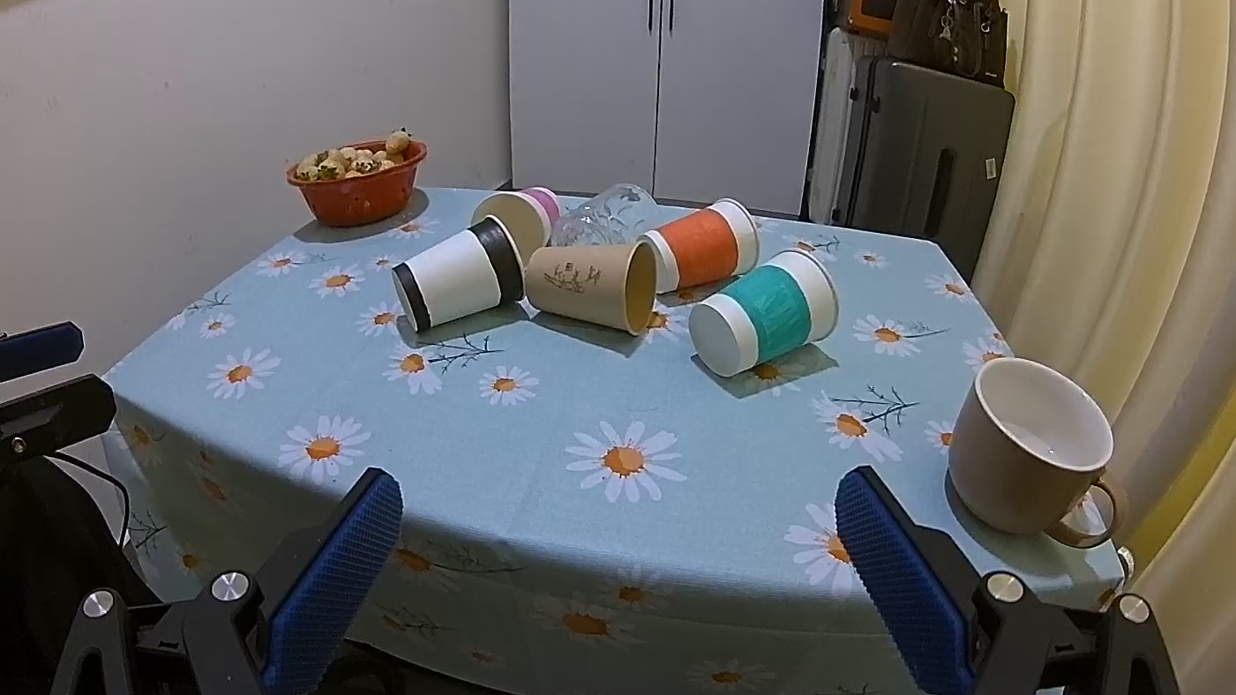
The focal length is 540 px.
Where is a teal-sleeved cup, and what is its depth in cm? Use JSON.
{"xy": [780, 307], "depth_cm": 35.0}
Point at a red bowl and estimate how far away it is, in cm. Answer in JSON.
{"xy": [378, 195], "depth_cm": 58.1}
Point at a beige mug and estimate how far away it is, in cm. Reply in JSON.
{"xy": [1000, 466], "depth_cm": 21.8}
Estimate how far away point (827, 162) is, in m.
1.529
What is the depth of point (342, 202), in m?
0.562
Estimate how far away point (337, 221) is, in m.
0.587
